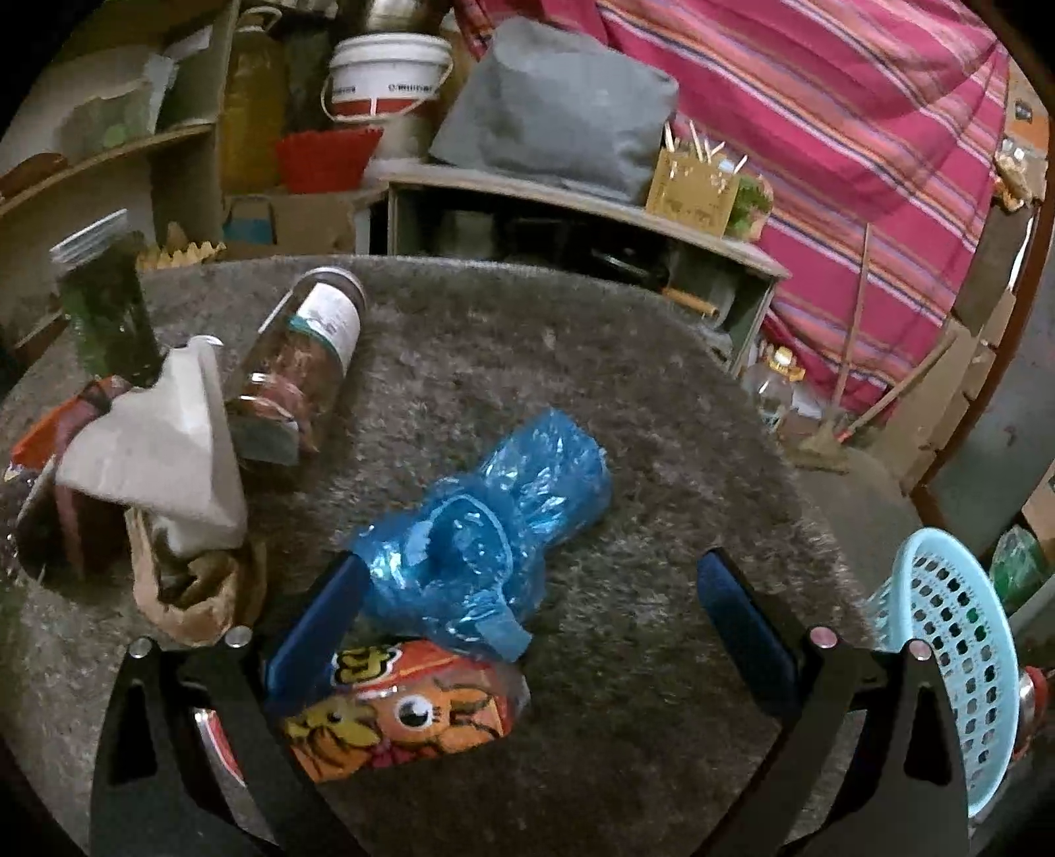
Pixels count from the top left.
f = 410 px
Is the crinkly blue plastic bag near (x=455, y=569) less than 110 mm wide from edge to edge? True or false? true
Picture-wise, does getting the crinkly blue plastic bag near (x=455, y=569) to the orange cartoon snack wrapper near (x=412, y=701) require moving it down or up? down
